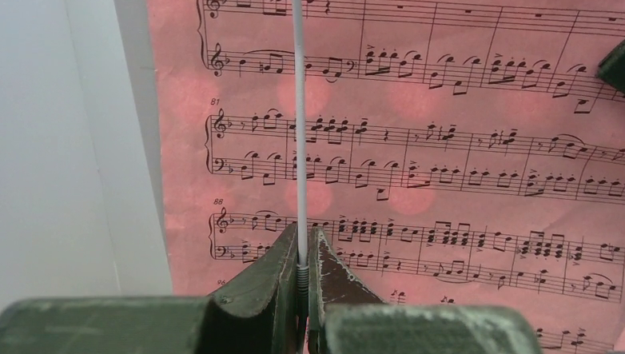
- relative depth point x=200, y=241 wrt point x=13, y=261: -26.4 cm
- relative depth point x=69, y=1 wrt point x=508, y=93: 37.1 cm
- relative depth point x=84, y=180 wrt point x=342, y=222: 39.7 cm
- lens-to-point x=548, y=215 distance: 15.2 cm
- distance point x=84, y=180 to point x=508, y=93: 61.9 cm
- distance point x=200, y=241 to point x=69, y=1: 53.3 cm
